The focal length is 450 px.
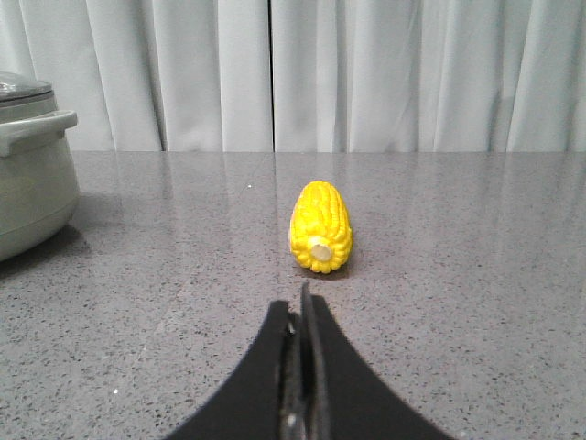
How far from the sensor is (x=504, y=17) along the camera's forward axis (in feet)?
2.177

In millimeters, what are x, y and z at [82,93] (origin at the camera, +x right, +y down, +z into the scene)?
(-350, -195, 770)

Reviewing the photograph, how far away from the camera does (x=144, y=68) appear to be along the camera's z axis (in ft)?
2.463

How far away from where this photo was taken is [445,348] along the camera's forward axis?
27.5 centimetres

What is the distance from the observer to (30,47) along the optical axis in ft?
2.426

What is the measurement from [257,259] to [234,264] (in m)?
0.020

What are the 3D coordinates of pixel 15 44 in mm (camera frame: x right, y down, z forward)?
(-449, -269, 742)

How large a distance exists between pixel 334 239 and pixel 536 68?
1.739 ft

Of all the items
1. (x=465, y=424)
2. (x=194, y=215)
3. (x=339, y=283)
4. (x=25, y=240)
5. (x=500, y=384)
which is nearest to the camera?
(x=465, y=424)

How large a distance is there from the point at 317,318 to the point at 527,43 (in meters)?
0.721

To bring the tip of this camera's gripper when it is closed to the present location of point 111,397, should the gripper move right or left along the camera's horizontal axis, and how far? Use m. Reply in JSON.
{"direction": "left", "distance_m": 0.099}

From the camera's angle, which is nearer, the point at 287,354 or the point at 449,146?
the point at 287,354

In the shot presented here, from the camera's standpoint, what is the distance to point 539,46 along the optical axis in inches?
26.39

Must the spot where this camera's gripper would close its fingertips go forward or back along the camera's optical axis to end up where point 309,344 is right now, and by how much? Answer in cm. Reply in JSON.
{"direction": "back", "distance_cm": 2.6}

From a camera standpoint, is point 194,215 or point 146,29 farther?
point 146,29

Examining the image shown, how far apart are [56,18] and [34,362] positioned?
640 mm

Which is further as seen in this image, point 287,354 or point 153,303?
point 153,303

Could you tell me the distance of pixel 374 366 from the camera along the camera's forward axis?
0.262 m

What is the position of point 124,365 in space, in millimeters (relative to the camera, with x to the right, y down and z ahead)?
(-98, 92, 268)

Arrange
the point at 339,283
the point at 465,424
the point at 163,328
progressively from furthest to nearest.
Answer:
the point at 339,283 > the point at 163,328 > the point at 465,424

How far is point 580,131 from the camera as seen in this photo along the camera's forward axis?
2.359ft

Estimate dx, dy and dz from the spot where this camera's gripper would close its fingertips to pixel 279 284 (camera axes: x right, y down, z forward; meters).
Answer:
(-0.011, 0.027, 0.236)

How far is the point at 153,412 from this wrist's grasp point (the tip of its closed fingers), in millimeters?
155

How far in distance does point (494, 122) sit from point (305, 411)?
72.9 centimetres

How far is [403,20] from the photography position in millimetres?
677

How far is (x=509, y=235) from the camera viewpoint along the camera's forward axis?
1.413ft

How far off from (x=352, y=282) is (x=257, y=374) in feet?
0.917
